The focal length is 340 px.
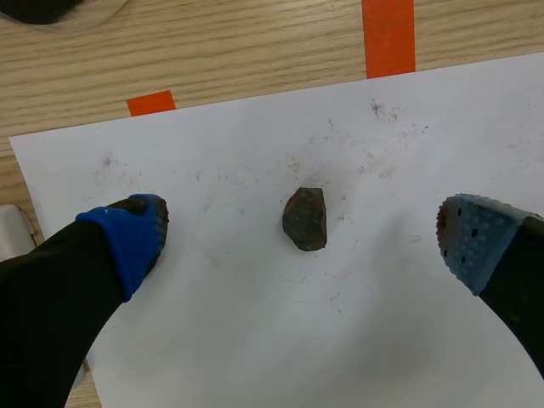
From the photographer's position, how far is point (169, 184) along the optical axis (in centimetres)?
15.3

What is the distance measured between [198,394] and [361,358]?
3.67 inches

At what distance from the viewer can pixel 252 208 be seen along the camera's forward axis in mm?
156

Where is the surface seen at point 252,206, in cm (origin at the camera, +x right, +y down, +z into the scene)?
(-1.1, -0.2, 15.6)

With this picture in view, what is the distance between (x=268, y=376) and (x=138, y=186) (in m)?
0.121

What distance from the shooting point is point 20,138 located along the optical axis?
0.488ft

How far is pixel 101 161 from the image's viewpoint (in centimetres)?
15.1

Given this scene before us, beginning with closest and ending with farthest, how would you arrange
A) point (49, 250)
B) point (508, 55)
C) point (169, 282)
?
point (49, 250), point (508, 55), point (169, 282)

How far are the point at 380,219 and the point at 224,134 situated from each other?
8.1cm

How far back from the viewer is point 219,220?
0.158 meters

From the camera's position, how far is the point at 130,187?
15.4 cm

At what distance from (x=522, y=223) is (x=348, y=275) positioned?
97 millimetres

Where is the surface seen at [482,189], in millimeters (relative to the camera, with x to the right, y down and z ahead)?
(94, -10, 151)

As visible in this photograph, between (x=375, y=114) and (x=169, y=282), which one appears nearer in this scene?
(x=375, y=114)

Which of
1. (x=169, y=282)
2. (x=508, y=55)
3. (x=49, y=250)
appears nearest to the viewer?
(x=49, y=250)

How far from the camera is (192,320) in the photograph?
0.173 metres

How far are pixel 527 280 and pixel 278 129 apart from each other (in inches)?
4.07

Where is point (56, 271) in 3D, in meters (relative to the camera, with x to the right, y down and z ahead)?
(-0.044, 0.013, 0.067)

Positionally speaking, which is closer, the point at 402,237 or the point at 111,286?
the point at 111,286

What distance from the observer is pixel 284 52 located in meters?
0.137

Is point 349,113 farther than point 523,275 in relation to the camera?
Yes

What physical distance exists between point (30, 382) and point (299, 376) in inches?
5.77

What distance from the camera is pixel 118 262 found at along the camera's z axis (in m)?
0.087
